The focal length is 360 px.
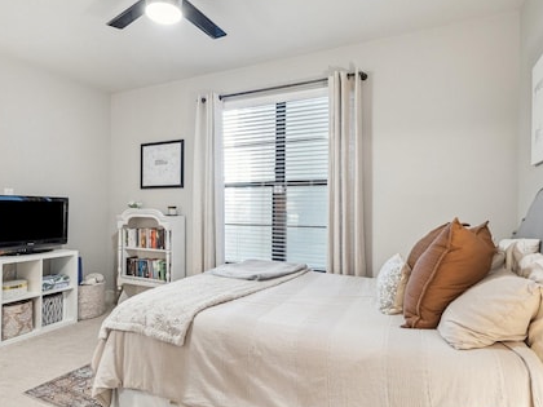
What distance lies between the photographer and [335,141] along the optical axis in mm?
3281

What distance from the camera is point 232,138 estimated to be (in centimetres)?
397

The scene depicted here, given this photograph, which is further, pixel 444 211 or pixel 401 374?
pixel 444 211

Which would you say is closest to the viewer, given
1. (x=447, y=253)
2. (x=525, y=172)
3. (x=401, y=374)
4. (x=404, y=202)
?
(x=401, y=374)

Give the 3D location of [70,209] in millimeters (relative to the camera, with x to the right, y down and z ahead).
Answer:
(-2347, 81, 4119)

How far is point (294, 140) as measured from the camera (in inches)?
145

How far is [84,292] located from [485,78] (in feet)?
14.0

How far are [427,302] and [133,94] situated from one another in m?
4.17

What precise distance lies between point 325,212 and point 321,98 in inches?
43.2

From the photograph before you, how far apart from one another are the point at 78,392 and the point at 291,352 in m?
1.70

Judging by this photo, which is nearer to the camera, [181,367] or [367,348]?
[367,348]

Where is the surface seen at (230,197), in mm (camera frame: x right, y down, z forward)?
(-454, -64, 3971)

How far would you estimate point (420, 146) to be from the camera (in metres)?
3.12

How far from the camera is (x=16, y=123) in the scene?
3.59 meters

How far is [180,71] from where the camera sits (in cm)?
396

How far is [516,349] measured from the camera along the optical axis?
134 cm

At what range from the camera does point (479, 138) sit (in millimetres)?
2940

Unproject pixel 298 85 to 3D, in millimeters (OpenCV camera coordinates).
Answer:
(249, -1128, 3567)

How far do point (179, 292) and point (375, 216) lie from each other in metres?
1.91

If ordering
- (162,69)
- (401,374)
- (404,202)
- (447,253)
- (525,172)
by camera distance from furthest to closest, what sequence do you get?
(162,69)
(404,202)
(525,172)
(447,253)
(401,374)

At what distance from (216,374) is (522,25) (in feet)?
10.3

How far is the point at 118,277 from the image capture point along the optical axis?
406cm

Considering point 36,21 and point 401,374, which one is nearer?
point 401,374
